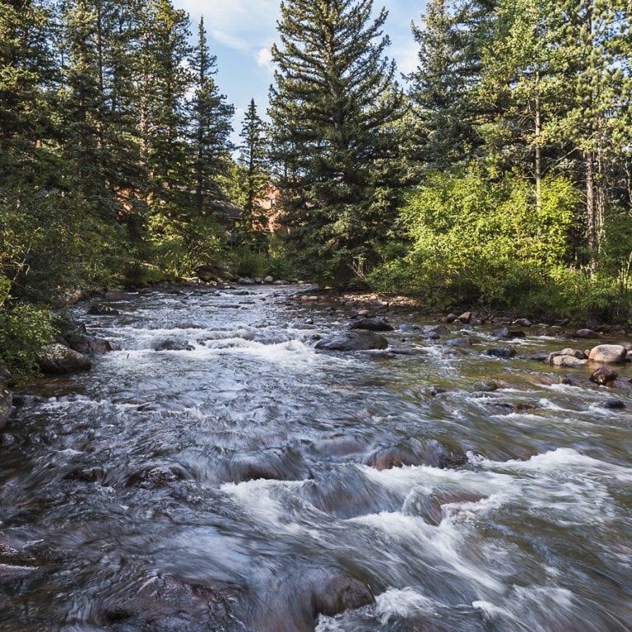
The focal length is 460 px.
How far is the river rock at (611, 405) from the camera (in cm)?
650.8
